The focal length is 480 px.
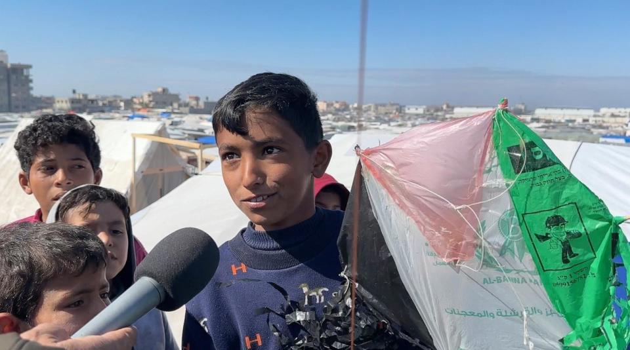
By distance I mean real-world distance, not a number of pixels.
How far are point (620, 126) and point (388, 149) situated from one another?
62.0 ft

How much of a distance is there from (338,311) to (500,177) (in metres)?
0.52

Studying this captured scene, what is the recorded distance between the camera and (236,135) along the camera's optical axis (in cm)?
123

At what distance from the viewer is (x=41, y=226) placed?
1043 millimetres

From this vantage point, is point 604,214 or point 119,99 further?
point 119,99

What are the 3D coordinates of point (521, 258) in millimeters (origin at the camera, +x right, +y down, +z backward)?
(499, 202, -1154)

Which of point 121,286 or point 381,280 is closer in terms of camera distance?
point 381,280

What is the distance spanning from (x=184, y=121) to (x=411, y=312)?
2937 centimetres

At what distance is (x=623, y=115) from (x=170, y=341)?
2558 centimetres

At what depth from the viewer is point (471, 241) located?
116 cm

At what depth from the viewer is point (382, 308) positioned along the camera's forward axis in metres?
1.21

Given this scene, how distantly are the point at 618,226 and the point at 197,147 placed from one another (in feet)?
18.3

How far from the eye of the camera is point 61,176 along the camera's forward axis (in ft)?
7.18

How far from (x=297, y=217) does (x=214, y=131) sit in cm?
33

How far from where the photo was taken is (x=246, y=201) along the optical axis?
1238 mm

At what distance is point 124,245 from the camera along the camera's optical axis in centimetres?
172

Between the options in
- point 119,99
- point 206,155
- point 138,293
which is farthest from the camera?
point 119,99

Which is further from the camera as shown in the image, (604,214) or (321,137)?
(321,137)

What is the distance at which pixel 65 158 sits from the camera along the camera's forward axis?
2248 mm

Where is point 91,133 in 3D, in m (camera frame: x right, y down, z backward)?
(-1.12, -0.21, -2.40)

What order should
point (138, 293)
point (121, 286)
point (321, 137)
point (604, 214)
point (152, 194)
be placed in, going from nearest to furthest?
point (138, 293)
point (604, 214)
point (321, 137)
point (121, 286)
point (152, 194)

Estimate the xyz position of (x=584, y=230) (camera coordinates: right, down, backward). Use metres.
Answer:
(0.63, 0.13, -1.12)

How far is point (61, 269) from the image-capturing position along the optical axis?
944 millimetres
